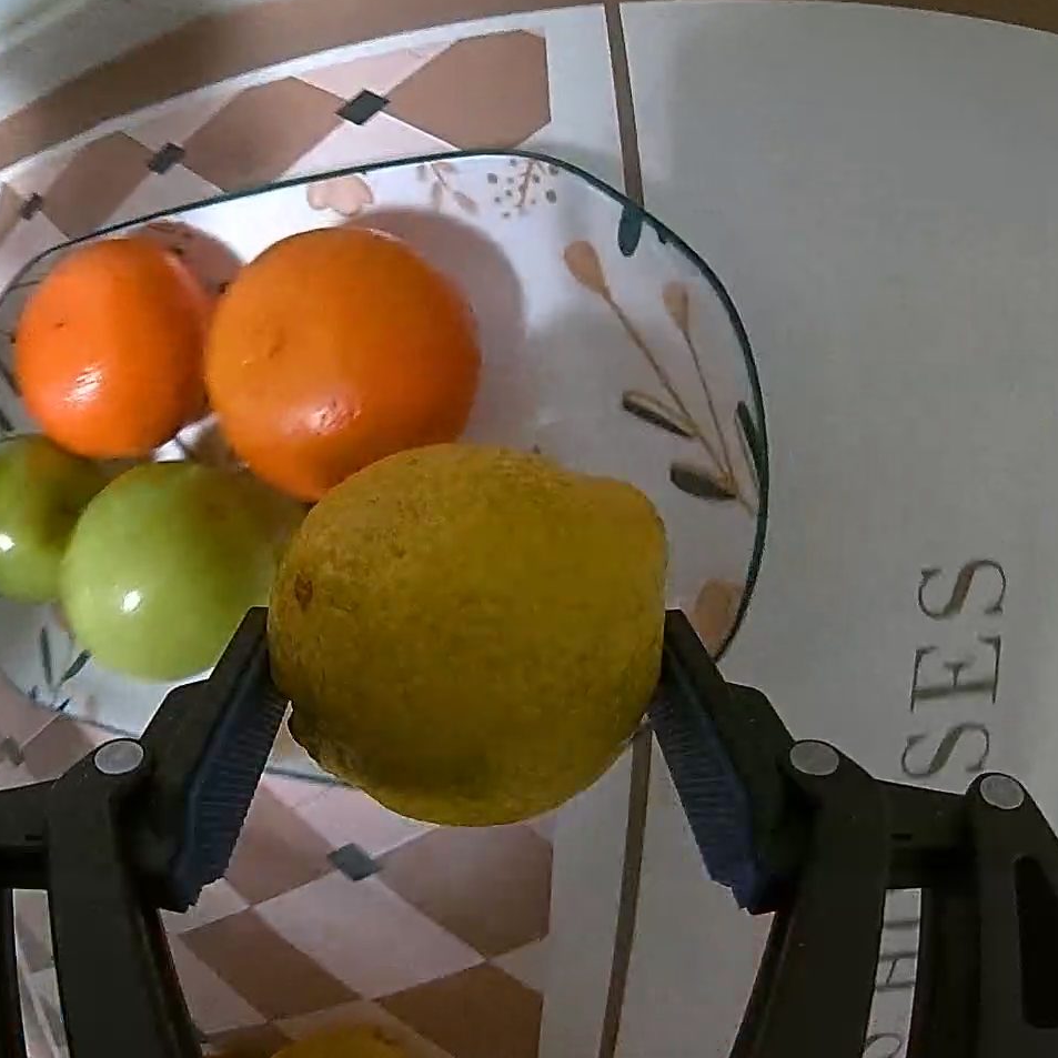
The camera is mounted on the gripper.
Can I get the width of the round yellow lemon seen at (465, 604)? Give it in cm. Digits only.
6
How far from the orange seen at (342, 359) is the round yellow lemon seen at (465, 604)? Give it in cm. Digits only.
7
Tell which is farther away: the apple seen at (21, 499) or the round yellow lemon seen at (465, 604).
apple
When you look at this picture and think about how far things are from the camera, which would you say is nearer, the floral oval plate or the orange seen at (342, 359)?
orange
